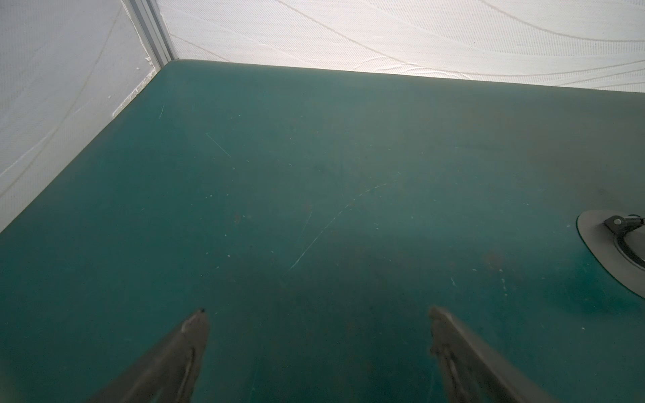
i need the depth for pixel x=123, y=203
Measure in centimeters. A rough figure will do. Just the number. -> 21
Calculate the distance from pixel x=78, y=389 to pixel x=82, y=73. Measure in centimeters. A rough figure will do. Just the number. -> 32
Pixel x=438, y=83 and pixel x=438, y=255: which of them is farther from the lens? -> pixel x=438, y=83
Pixel x=61, y=76 to pixel x=499, y=16, how far (centimeters)? A rough figure will do. Just the number. -> 55
how far away is pixel x=78, y=389 from the camera in this shot
Measure in centimeters. A rough figure will do. Just the number. -> 13
